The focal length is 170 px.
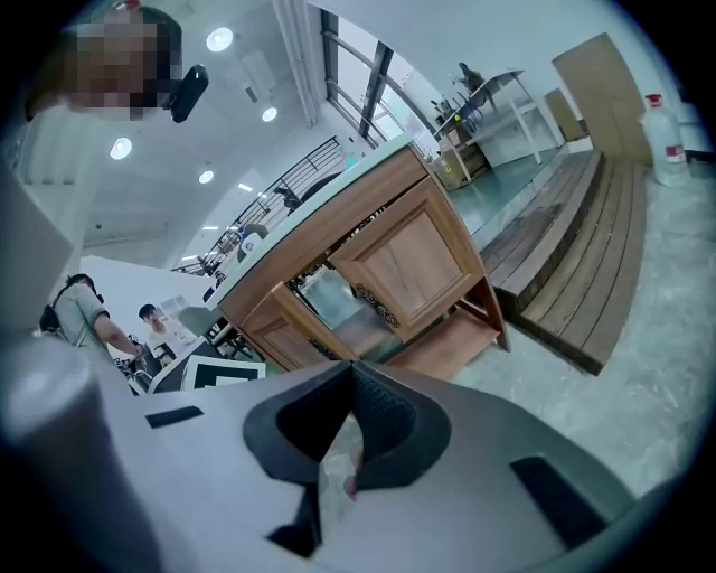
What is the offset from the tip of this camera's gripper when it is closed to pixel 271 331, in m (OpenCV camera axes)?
(-0.188, 0.065, 0.250)

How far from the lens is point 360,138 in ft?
13.876

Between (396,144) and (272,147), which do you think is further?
(272,147)

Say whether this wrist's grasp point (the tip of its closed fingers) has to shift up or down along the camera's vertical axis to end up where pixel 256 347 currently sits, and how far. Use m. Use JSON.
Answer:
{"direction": "down", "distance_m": 0.109}

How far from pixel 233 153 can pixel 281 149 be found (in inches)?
69.37

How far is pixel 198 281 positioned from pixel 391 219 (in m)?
5.618

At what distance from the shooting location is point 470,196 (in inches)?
50.05

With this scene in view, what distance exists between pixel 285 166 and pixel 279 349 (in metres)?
7.037

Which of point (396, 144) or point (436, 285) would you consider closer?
point (396, 144)

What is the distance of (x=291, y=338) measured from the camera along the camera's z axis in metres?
0.364

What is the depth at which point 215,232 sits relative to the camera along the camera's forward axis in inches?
223.93

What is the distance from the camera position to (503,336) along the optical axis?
0.448 m

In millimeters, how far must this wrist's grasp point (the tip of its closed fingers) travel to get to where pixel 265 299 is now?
292

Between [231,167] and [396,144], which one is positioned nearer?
[396,144]

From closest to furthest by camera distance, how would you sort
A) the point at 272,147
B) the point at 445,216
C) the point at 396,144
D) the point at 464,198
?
the point at 396,144, the point at 445,216, the point at 464,198, the point at 272,147

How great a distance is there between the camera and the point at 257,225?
1.019m

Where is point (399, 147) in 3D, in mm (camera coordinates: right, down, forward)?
(86, -262, 273)

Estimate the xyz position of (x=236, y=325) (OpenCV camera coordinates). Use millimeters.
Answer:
(-284, 106, 346)

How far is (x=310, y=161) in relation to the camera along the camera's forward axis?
206.69 inches

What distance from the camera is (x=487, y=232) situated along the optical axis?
0.730 m

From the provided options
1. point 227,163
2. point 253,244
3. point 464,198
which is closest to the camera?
point 253,244

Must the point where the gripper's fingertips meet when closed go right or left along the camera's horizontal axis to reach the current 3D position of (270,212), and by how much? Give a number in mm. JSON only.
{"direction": "left", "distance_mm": 3154}

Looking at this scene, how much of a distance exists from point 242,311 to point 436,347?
25.53 inches

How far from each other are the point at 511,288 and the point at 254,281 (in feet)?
2.504

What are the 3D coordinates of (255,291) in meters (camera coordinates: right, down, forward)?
(-0.215, 0.023, 0.331)

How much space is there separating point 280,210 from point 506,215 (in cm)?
641.4

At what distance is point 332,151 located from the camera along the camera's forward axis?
17.109ft
